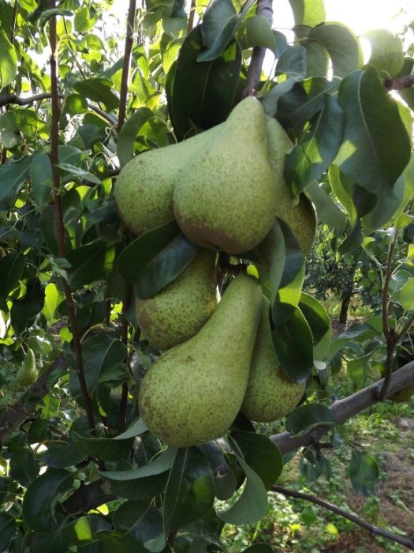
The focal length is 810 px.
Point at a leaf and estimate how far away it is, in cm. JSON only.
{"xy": [371, 133], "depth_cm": 47.8}
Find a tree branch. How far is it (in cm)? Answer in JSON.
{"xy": [58, 212], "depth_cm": 58.9}
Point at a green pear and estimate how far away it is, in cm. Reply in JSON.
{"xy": [204, 372], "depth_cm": 53.0}
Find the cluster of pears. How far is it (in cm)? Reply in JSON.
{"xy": [190, 307], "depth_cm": 55.4}
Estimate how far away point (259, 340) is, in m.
0.581
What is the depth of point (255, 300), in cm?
56.8
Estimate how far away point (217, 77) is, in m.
0.563
